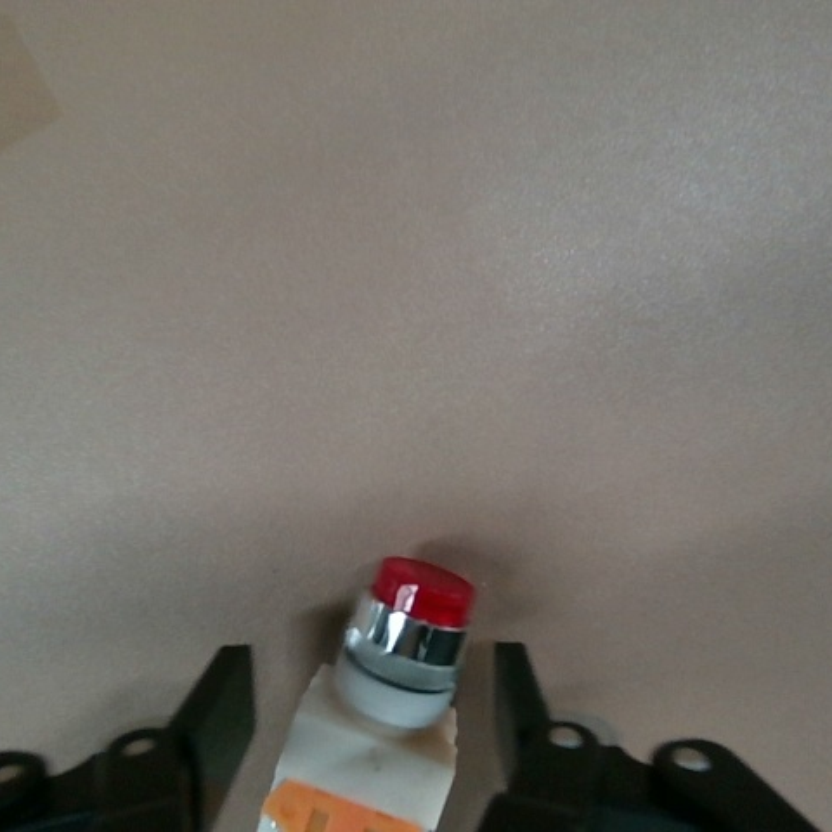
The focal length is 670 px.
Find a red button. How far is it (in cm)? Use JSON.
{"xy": [423, 590], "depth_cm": 14.8}
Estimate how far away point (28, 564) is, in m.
0.170
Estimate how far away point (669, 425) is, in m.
0.160
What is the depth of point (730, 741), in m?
0.162
